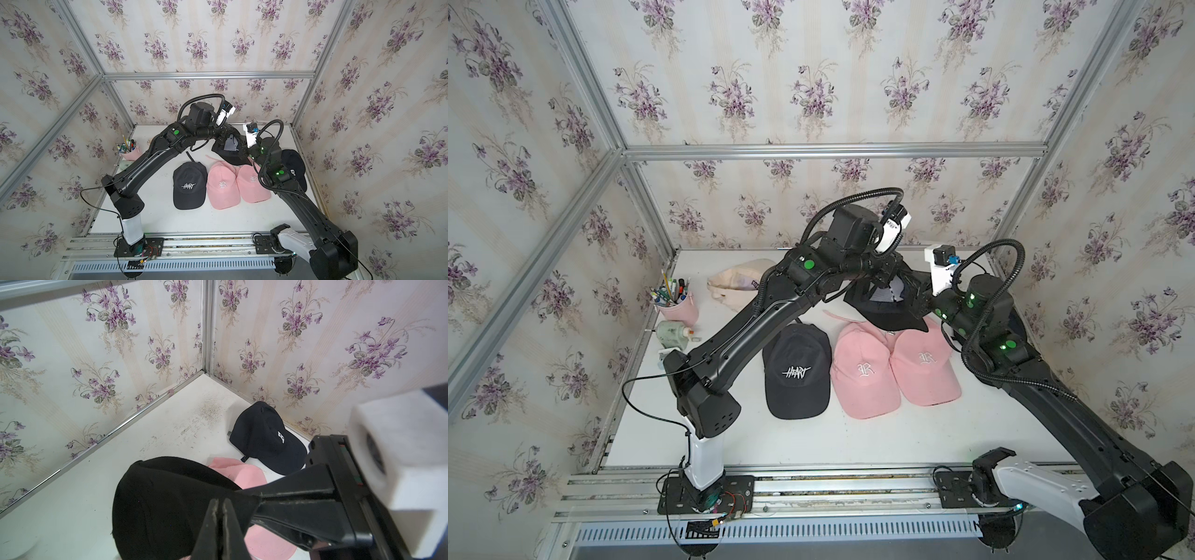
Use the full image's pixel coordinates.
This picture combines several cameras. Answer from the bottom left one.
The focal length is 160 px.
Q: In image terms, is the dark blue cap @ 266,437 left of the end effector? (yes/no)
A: no
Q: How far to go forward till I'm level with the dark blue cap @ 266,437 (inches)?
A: About 13 in, forward only.
